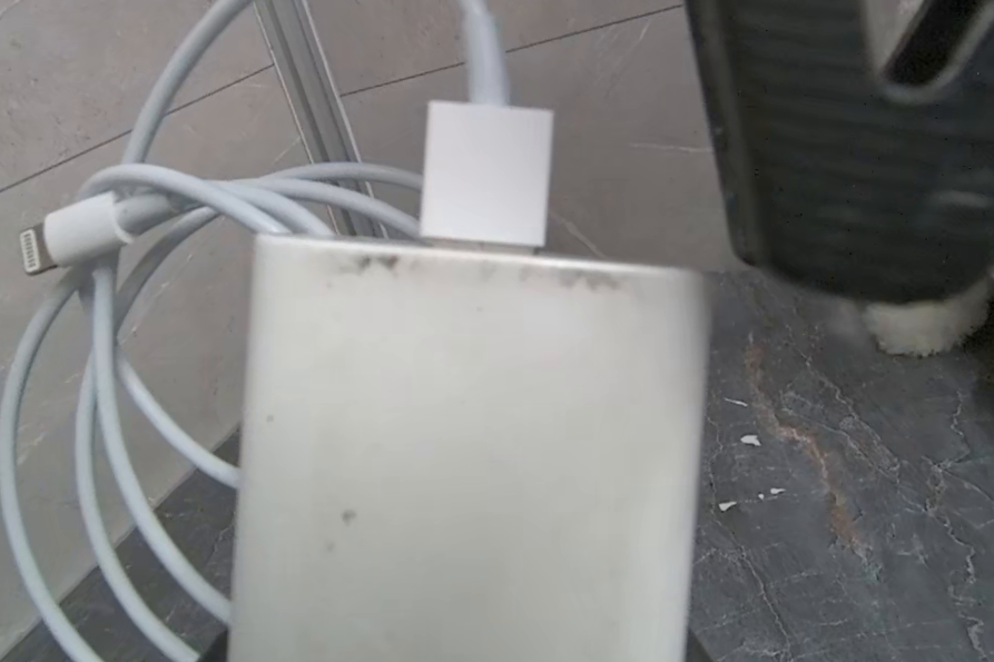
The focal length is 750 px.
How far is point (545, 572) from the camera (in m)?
0.068
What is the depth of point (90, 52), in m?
0.552
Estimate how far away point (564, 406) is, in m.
0.068
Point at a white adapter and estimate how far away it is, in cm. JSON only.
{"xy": [470, 393], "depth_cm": 6.8}
